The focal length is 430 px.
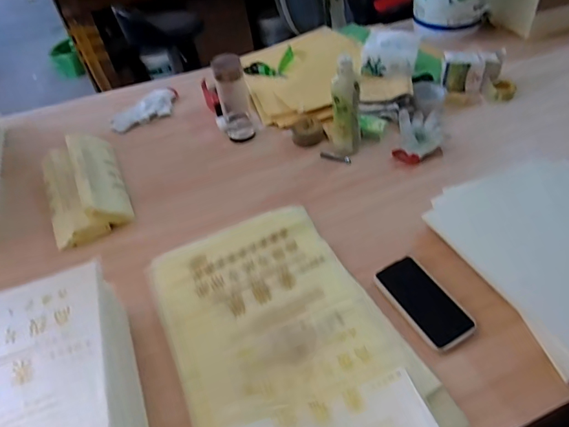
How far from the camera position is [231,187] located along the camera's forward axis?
3.161ft

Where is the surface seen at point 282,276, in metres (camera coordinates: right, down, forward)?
(-0.003, 0.106, 0.720)

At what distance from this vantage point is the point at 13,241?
2.860 feet

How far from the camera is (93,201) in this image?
82.5 centimetres

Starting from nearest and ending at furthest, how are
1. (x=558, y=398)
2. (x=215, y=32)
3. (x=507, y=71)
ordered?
1. (x=558, y=398)
2. (x=507, y=71)
3. (x=215, y=32)

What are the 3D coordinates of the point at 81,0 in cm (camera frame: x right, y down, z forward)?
(-100.2, -105.7, 220.4)

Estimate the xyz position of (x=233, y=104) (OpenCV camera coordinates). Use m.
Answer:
(-0.115, -0.250, 0.989)

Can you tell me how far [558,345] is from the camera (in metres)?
0.533

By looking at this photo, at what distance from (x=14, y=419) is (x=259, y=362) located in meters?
0.287

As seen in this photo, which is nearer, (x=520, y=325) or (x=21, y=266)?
(x=520, y=325)

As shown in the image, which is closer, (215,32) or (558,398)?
(558,398)

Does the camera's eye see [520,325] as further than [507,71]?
No

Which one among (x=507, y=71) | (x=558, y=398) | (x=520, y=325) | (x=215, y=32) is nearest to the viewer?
(x=558, y=398)

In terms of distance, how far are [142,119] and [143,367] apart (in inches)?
26.78

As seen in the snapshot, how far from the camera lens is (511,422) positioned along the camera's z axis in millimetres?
531

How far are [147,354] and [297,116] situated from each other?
2.023ft

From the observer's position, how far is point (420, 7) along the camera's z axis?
4.018ft

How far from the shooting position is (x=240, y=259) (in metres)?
0.758

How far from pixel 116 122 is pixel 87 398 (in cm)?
80.3

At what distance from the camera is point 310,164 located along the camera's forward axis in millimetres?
937

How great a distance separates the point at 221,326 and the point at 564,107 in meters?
1.045

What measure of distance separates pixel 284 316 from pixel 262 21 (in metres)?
2.461

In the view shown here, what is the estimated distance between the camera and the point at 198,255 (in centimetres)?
77.3
